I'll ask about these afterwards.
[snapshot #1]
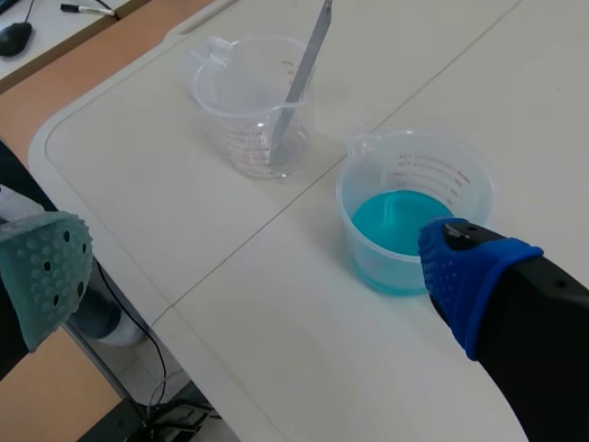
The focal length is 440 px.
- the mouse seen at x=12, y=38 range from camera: 0.899 m
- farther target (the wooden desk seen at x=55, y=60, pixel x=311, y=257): the wooden desk seen at x=55, y=60
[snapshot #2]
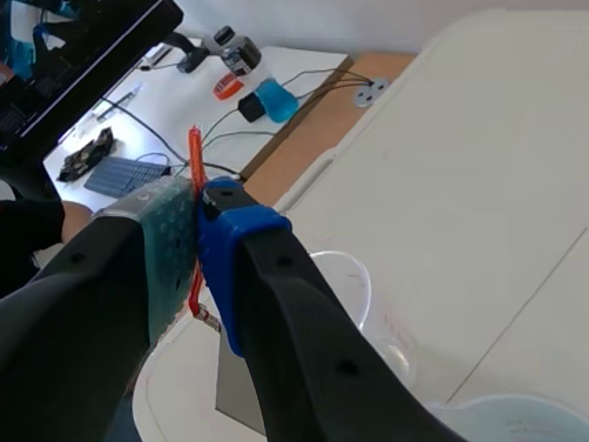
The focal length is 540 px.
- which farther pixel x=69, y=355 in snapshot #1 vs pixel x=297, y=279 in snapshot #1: pixel x=69, y=355 in snapshot #1
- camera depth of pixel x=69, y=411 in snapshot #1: 0.514 m
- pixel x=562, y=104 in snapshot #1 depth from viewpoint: 0.401 m
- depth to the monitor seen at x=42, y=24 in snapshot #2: 1.274 m
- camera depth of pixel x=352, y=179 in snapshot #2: 0.532 m
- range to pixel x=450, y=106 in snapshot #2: 0.518 m
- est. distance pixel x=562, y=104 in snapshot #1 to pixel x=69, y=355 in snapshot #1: 0.616 m
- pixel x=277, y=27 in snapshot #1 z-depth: 0.497 m
